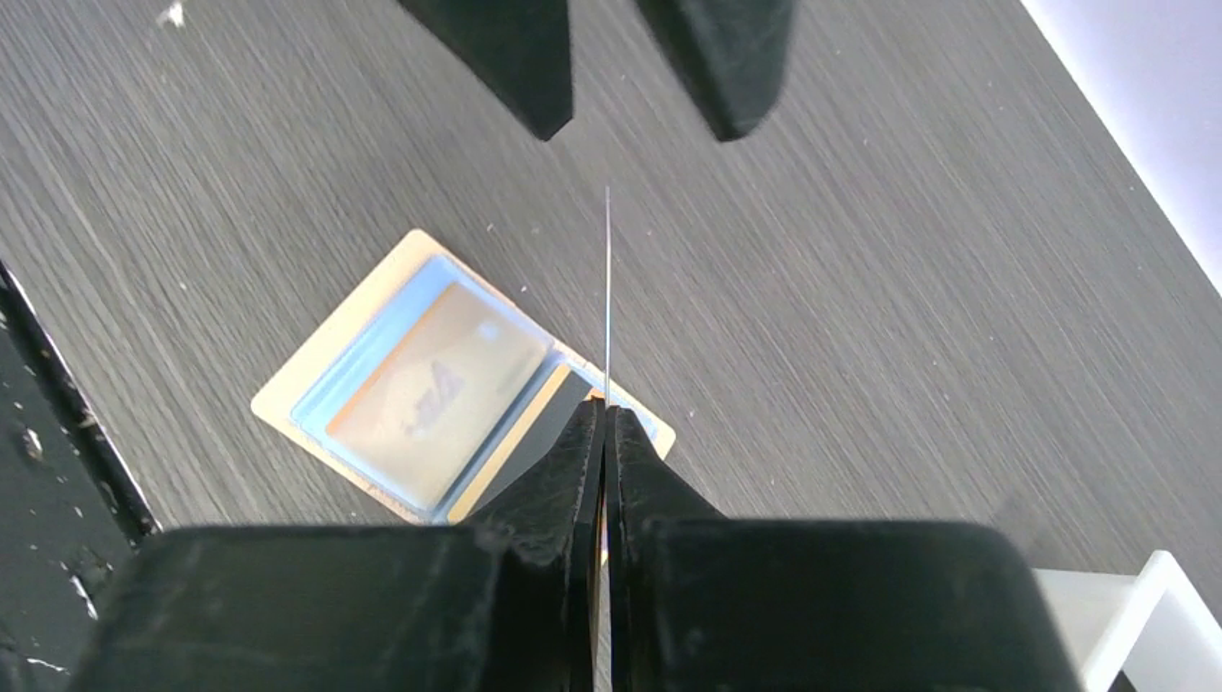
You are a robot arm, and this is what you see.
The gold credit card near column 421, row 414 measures 0.054 m across.
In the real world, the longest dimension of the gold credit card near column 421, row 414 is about 0.085 m.
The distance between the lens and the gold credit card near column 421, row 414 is 0.260 m.
